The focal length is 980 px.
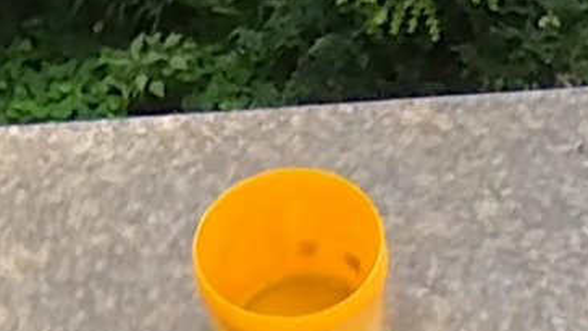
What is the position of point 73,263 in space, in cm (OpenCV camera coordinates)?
(-13.2, 5.9, 59.3)

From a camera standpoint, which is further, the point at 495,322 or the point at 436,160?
the point at 436,160

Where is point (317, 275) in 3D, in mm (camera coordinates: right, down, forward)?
(14, 63, 565)

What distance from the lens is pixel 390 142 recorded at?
2.089 ft

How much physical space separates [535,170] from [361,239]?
0.148 meters

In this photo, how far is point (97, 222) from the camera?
61.5cm

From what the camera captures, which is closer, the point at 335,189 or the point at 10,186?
the point at 335,189

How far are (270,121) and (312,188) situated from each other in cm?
15.2

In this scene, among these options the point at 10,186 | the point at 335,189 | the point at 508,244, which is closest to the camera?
the point at 335,189

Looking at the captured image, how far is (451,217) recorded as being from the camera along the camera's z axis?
1.951 ft

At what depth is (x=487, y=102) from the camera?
652 mm

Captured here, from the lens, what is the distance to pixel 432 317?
54.8cm

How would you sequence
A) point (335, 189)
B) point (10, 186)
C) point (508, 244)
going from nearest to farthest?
point (335, 189)
point (508, 244)
point (10, 186)

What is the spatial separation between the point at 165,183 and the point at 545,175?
240 mm

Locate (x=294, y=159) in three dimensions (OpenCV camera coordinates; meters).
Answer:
(0.001, -0.004, 0.639)

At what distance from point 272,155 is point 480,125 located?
137 mm

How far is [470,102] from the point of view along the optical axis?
64.9 centimetres

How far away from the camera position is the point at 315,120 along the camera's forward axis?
26.03 inches

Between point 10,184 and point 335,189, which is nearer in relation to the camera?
point 335,189

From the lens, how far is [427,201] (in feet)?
1.979

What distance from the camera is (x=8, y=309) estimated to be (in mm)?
576

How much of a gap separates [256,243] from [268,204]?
0.032 metres

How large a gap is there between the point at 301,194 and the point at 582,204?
18.3 cm
